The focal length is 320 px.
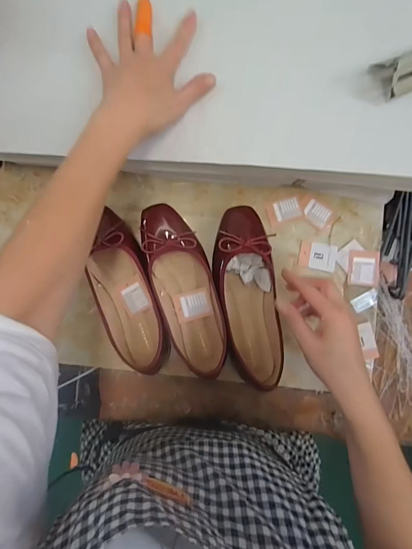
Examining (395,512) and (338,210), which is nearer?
(395,512)

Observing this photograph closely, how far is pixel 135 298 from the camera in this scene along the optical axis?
0.433 meters

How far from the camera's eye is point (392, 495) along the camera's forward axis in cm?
31.2

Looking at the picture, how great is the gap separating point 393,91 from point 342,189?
13.7 cm

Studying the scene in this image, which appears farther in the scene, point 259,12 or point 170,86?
point 259,12

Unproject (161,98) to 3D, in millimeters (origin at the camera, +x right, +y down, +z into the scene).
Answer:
(-48, -188, 335)

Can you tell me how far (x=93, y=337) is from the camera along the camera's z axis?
44.4 centimetres

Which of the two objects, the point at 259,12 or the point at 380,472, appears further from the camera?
the point at 259,12

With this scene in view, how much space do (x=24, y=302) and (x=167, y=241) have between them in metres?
0.194

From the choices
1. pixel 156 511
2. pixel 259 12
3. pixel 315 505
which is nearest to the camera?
pixel 156 511

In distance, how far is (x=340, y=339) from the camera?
1.120 feet

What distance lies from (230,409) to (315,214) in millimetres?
304

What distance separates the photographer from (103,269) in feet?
1.421

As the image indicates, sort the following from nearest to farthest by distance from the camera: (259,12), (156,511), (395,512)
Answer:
(156,511), (395,512), (259,12)

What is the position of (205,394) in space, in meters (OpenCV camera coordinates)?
(-0.002, 0.172, 0.451)

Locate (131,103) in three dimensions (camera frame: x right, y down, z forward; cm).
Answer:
(-7.6, -17.2, 31.6)

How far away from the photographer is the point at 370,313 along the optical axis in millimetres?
460

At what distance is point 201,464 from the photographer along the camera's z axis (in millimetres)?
291

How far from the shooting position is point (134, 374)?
0.447m

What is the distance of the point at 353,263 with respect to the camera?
461 millimetres

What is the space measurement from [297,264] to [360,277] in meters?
0.090

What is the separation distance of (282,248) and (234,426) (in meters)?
0.260

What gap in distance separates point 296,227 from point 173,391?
0.294 m
